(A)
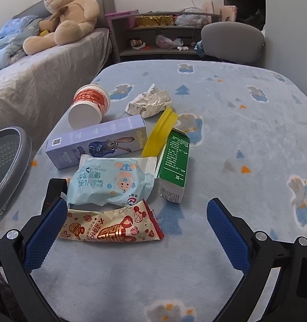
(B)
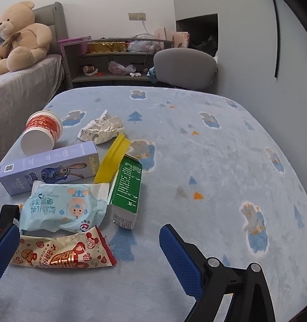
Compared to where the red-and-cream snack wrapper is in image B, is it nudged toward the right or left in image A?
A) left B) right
B
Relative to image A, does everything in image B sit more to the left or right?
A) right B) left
B
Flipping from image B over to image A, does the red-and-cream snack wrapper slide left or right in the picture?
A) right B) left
A
